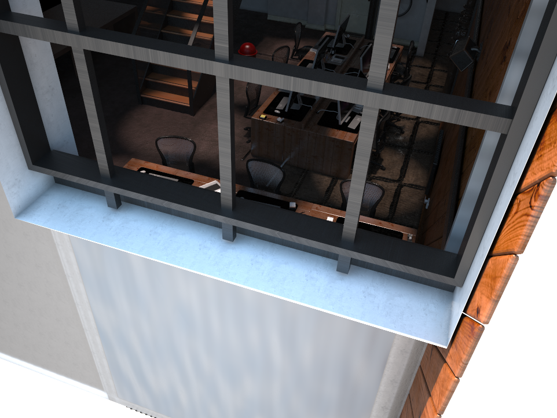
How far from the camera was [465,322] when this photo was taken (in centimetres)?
207

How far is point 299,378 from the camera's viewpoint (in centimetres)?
392

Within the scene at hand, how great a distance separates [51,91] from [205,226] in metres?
1.14

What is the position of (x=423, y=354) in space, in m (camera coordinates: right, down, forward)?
(0.92, 0.92, 3.27)

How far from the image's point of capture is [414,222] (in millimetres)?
7738

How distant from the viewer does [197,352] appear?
4196mm

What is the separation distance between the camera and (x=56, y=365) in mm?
5312

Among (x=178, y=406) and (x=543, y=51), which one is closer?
(x=543, y=51)

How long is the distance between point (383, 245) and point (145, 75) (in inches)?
339

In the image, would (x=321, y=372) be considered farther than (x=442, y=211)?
No

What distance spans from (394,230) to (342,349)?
10.5 ft

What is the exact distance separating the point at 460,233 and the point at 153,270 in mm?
2148

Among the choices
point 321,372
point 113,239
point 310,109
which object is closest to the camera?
point 113,239

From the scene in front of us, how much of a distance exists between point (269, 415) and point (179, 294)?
4.86ft

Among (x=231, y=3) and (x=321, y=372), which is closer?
(x=231, y=3)

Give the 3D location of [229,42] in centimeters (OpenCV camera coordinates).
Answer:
(-19, -65, 201)

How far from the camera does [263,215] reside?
8.37 feet

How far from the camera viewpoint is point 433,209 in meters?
6.20

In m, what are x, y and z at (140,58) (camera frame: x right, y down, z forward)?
(-0.58, -0.63, 2.15)

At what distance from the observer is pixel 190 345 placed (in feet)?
13.7

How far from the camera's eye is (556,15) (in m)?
1.53

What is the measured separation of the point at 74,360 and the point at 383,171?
5.65 m

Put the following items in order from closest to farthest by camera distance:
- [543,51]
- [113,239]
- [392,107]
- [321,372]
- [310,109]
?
[543,51], [392,107], [113,239], [321,372], [310,109]
